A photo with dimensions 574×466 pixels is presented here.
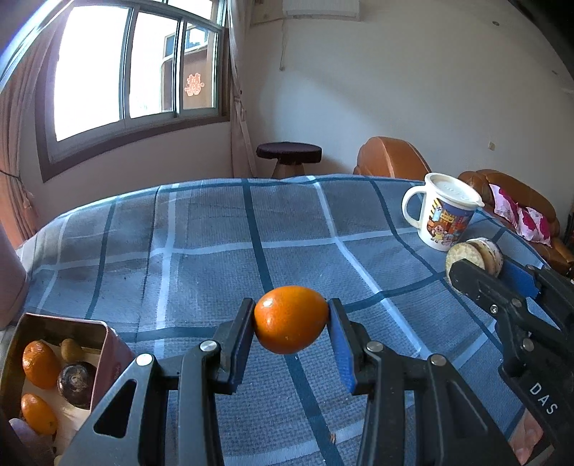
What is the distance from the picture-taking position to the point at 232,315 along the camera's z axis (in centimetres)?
18.3

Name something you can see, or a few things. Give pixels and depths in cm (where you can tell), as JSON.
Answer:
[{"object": "tin box", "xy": [104, 344]}, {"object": "checked tablecloth", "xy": [201, 251], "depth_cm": 24.1}, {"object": "orange", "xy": [291, 319], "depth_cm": 9.7}]

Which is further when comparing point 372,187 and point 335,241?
point 372,187

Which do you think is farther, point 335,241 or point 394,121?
point 394,121

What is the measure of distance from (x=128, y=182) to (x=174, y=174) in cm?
44.6

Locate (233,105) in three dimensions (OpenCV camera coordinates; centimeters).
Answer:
(-57.4, -147.4, 189.4)

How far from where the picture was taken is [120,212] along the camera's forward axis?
24.3 cm

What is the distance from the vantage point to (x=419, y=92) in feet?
5.185

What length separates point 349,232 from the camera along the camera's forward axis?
0.298 metres

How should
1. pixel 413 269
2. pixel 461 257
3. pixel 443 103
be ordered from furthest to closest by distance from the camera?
1. pixel 443 103
2. pixel 413 269
3. pixel 461 257

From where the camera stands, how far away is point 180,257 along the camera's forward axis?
0.228 meters

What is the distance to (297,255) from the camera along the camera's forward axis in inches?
10.05

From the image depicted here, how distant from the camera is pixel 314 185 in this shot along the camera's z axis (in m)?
0.317

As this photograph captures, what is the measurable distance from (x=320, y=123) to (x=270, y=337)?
2.454 meters

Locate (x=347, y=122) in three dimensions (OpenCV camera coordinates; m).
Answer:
(0.619, -1.324, 2.014)

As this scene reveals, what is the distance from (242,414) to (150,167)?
150.9 centimetres

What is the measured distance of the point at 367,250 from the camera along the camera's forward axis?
0.892 ft

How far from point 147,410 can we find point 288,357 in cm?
12.5
